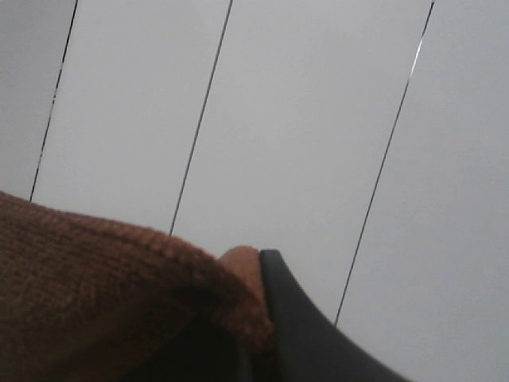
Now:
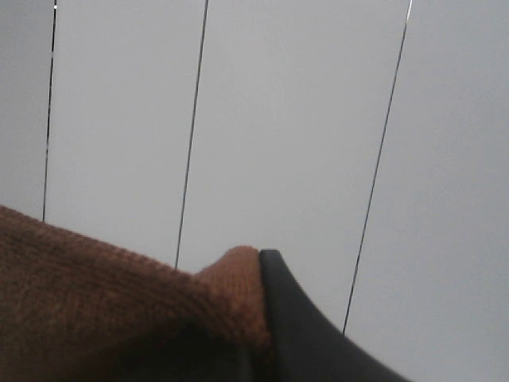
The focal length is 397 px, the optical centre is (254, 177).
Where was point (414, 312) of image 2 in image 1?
[394, 366]
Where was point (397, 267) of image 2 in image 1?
[381, 318]
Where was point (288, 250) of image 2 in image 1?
hidden
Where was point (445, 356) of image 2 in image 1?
out of view
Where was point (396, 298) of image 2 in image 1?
[377, 350]
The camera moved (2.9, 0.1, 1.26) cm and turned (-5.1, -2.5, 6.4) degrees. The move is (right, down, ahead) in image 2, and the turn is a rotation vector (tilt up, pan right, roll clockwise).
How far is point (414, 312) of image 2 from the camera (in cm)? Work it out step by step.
Match in image 1: (394, 366)
Lens distortion: small
Corrected for the turn = (394, 366) rotated by (5.1, 2.5, -6.4) degrees = (426, 310)
Shift in x = 426 - 414 = 12 px
Pixels from centre = 426 - 254 = 172 px
Depth = (focal length * move right - pixels from centre * move ahead) / shift = (397 * 2.9 - 172 * 1.26) / 12 = (1151.3 - 216.72) / 12 = 934.58 / 12 = 77.9 cm
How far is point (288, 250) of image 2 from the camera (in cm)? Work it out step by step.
Match in image 1: hidden, so can't triangulate
Depth: about 78.8 cm
